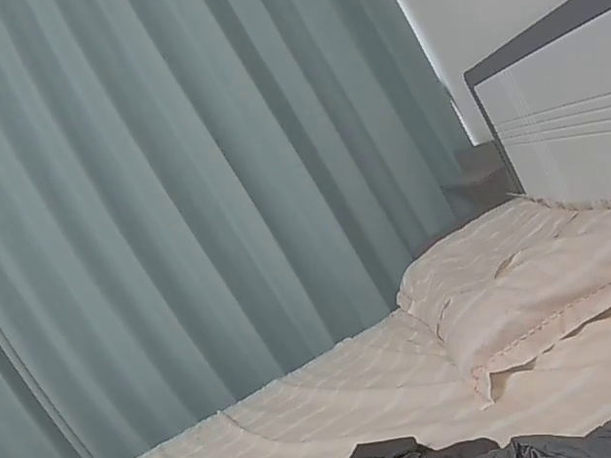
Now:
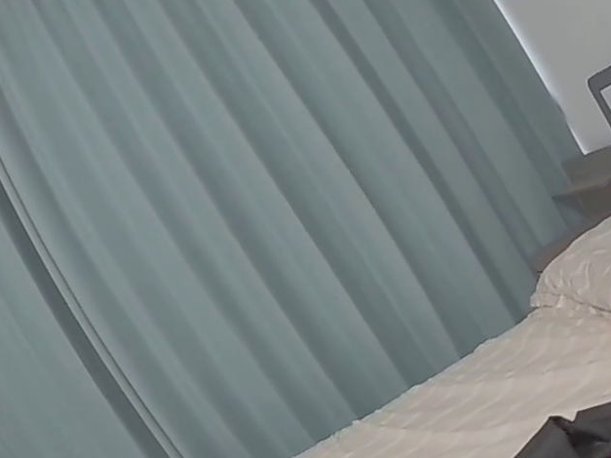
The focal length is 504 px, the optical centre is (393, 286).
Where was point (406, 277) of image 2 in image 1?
[284, 267]
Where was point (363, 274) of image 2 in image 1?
[241, 263]
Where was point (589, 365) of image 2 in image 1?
[399, 389]
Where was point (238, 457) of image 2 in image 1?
[127, 435]
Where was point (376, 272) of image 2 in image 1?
[254, 261]
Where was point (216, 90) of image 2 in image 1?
[100, 76]
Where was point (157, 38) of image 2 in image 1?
[45, 22]
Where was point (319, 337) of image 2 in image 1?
[198, 324]
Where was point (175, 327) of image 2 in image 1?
[64, 311]
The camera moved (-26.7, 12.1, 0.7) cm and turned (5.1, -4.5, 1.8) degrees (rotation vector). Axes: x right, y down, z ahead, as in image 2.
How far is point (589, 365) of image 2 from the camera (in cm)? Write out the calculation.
Same point in image 1: (399, 389)
Lens distortion: too large to triangulate
Estimated depth ≈ 86.3 cm
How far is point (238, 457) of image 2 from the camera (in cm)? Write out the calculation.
Same point in image 1: (127, 435)
Lens distortion: too large to triangulate
Estimated depth ≈ 164.6 cm
